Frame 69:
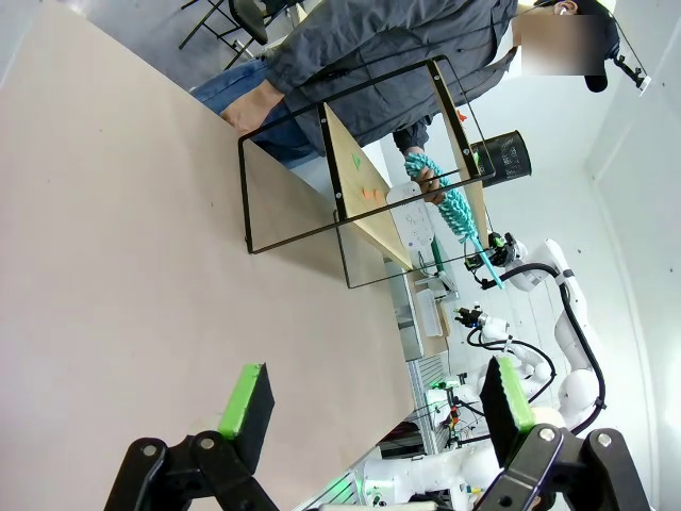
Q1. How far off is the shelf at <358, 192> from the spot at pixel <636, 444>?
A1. The 3D distance between the spot at pixel <636, 444> and the shelf at <358, 192> comes to 13.0 feet.

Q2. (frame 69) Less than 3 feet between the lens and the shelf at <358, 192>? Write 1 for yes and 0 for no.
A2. 1

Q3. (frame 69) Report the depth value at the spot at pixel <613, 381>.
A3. The image puts the spot at pixel <613, 381> at a depth of 9.4 feet.

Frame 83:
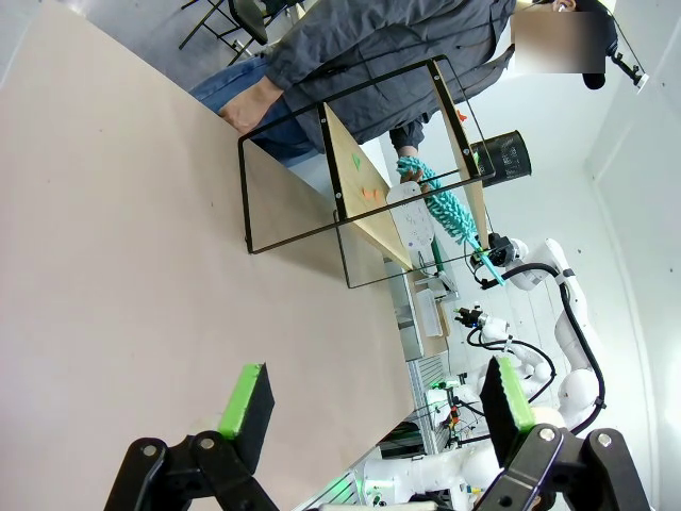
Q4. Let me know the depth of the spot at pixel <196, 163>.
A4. In this image, the depth of the spot at pixel <196, 163> is roughly 1.6 feet.

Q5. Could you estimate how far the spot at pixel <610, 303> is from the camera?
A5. The spot at pixel <610, 303> has a depth from the camera of 9.8 feet.

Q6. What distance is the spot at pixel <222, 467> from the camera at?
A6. From where the picture was taken, the spot at pixel <222, 467> is about 0.3 feet away.

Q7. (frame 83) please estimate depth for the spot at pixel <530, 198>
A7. The distance between the lens and the spot at pixel <530, 198> is 11.4 feet.

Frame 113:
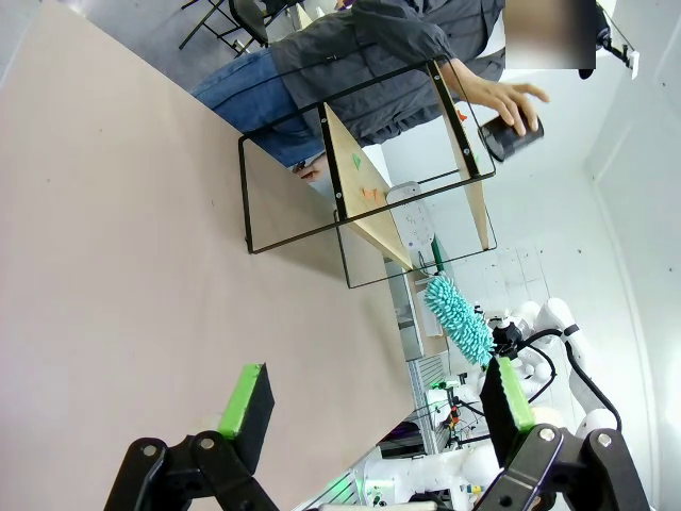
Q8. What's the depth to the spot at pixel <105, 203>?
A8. The image puts the spot at pixel <105, 203> at a depth of 1.1 feet.

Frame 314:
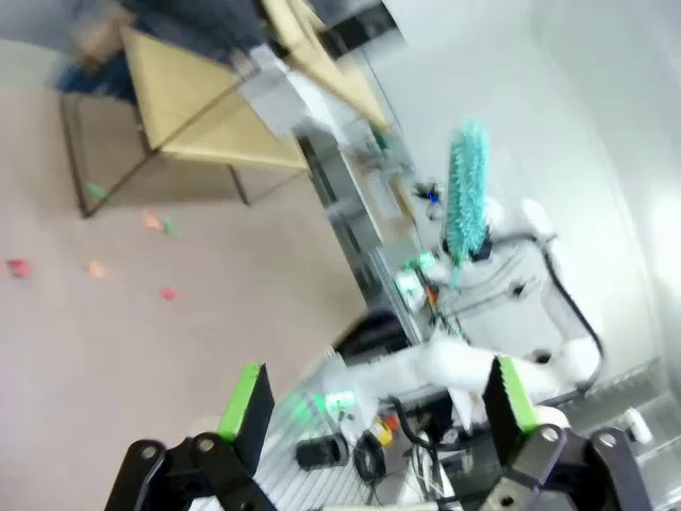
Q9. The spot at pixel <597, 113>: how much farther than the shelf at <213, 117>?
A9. The distance from the camera to the spot at pixel <597, 113> exceeds that to the shelf at <213, 117> by 7.0 feet.

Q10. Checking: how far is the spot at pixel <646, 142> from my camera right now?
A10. The spot at pixel <646, 142> sits 6.9 feet from the camera.

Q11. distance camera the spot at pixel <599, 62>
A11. The distance from the camera to the spot at pixel <599, 62> is 7.0 feet.

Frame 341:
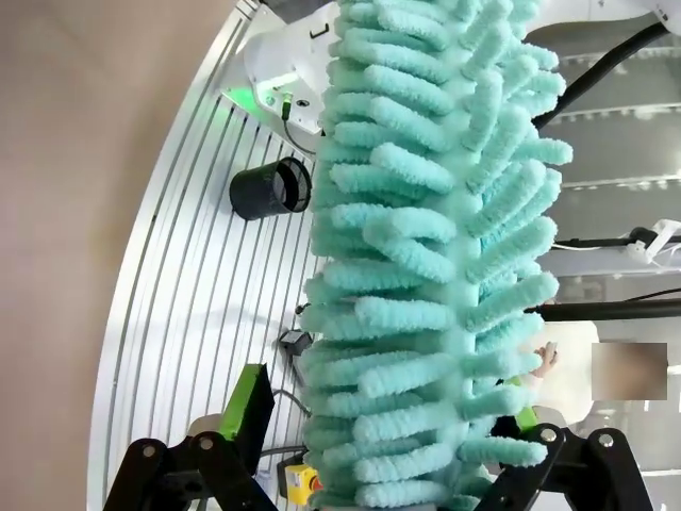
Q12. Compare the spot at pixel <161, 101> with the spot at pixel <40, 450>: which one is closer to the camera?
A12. Comparing how far the spot at pixel <161, 101> and the spot at pixel <40, 450> are from the camera, the nearer is the spot at pixel <40, 450>.

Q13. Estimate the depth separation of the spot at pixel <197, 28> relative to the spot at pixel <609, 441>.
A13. Depth-wise, the spot at pixel <197, 28> exceeds the spot at pixel <609, 441> by 0.9 feet.

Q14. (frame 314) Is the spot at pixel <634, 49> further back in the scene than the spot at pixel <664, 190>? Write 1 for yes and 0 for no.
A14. 0

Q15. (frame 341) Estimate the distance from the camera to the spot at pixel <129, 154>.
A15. From the lens, the spot at pixel <129, 154> is about 1.0 feet away.

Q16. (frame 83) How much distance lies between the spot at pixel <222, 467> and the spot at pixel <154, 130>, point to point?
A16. Straight-line distance, the spot at pixel <222, 467> to the spot at pixel <154, 130>: 1.5 feet.

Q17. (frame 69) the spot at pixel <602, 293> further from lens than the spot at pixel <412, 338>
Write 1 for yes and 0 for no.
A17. 1

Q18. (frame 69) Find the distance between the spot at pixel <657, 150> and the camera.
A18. The spot at pixel <657, 150> sits 6.3 feet from the camera.

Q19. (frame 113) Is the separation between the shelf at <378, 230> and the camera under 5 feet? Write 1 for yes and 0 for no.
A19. 1

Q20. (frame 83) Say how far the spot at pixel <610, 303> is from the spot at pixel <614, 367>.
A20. The 3D distance between the spot at pixel <610, 303> and the spot at pixel <614, 367> comes to 2.0 feet.

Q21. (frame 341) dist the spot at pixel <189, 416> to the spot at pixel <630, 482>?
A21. The distance of the spot at pixel <189, 416> from the spot at pixel <630, 482> is about 1.7 feet.

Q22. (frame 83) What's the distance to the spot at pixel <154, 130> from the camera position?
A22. From the lens, the spot at pixel <154, 130> is about 1.4 feet away.

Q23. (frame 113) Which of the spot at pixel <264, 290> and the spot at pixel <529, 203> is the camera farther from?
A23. Of the two, the spot at pixel <264, 290> and the spot at pixel <529, 203>, the farther is the spot at pixel <529, 203>.

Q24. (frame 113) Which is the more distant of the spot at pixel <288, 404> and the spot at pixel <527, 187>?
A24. Checking the spot at pixel <288, 404> against the spot at pixel <527, 187>, the farther from the camera turns out to be the spot at pixel <527, 187>.

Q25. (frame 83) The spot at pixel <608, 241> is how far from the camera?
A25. Relative to the camera, the spot at pixel <608, 241> sits at a depth of 10.1 feet.

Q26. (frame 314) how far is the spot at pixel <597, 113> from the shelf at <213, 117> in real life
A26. The straight-line distance between the shelf at <213, 117> and the spot at pixel <597, 113> is 11.1 feet.

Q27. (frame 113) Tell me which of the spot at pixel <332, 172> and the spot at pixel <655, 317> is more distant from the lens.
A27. Of the spot at pixel <332, 172> and the spot at pixel <655, 317>, the more remote from the camera is the spot at pixel <655, 317>.

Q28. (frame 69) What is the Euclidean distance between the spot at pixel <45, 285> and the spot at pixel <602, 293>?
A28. The Euclidean distance from the spot at pixel <45, 285> to the spot at pixel <602, 293> measures 12.8 feet.

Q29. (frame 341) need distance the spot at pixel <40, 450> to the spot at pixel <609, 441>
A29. Straight-line distance, the spot at pixel <40, 450> to the spot at pixel <609, 441>: 1.2 feet.

